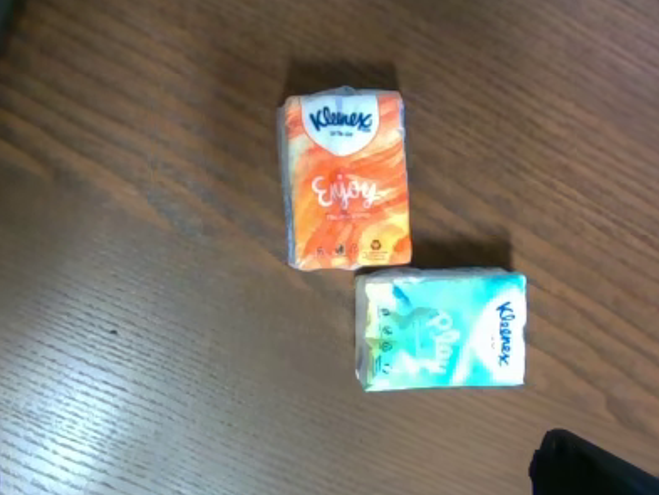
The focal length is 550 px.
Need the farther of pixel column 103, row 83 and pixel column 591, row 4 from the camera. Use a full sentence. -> Measured from the camera, the farther of pixel column 103, row 83 and pixel column 591, row 4 is pixel column 591, row 4.
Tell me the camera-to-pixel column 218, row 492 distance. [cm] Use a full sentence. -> Along the camera's viewing axis, pixel column 218, row 492 is 26.0 centimetres out.
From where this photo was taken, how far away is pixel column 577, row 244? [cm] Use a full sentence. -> The estimated depth of pixel column 577, row 244 from the camera is 29.2 centimetres.
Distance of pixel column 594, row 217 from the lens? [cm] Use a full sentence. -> Pixel column 594, row 217 has a depth from the camera of 29.3 centimetres.
